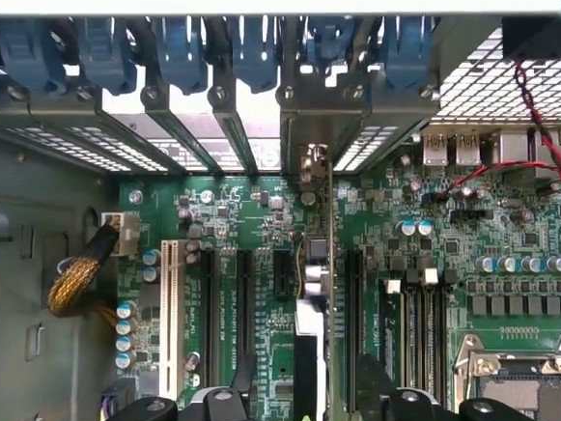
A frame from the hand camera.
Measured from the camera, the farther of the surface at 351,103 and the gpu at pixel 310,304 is the gpu at pixel 310,304.
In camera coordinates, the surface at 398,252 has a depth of 219 mm.
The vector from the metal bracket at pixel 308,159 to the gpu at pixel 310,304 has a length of 64 mm.
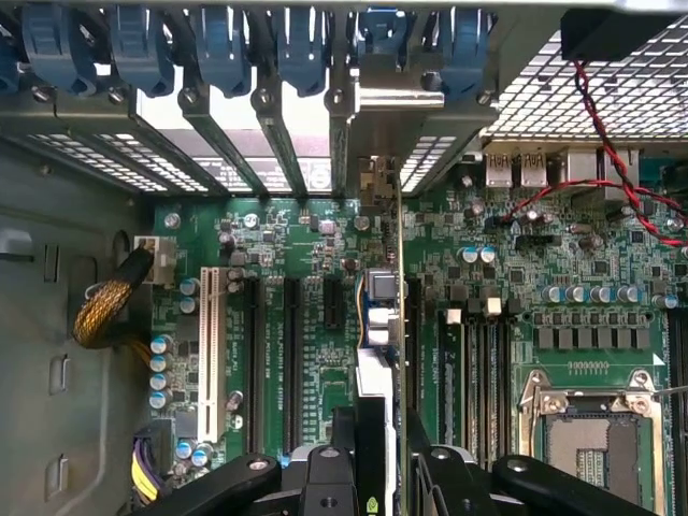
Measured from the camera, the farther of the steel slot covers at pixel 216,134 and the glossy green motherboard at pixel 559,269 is the glossy green motherboard.
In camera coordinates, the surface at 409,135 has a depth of 132 mm.
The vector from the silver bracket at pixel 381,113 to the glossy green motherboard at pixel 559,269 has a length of 159 mm.
